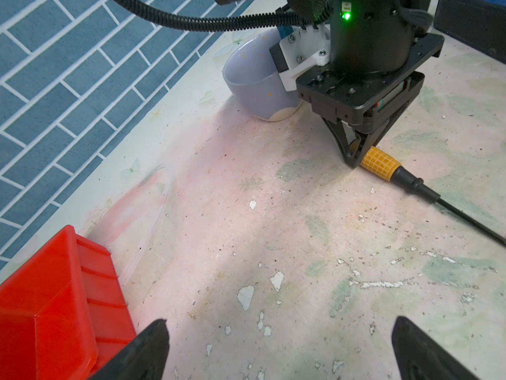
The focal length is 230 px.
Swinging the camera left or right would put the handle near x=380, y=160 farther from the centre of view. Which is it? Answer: left
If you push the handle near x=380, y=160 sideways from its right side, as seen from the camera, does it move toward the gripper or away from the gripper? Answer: toward the gripper
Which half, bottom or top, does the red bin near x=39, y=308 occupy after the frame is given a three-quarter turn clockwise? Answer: bottom
